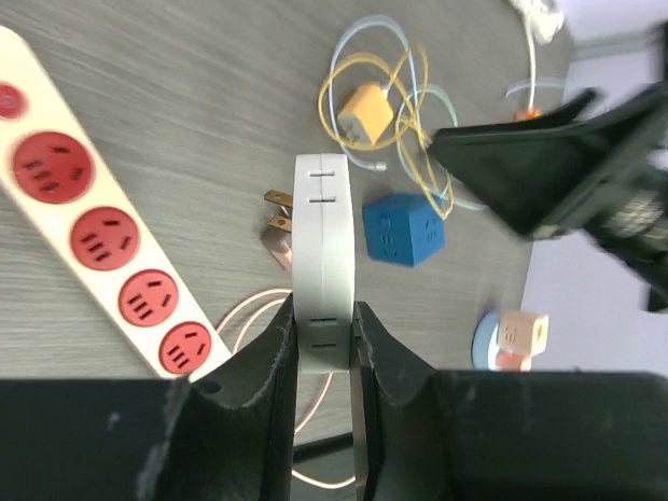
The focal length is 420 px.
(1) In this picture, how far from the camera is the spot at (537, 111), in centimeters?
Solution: 69.5 cm
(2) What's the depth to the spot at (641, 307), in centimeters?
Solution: 73.4 cm
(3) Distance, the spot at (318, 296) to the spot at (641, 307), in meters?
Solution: 0.827 m
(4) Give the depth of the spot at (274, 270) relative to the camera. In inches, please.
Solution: 14.5 in
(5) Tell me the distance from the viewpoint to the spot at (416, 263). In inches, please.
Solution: 16.5 in
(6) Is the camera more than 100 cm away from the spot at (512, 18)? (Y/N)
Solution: N
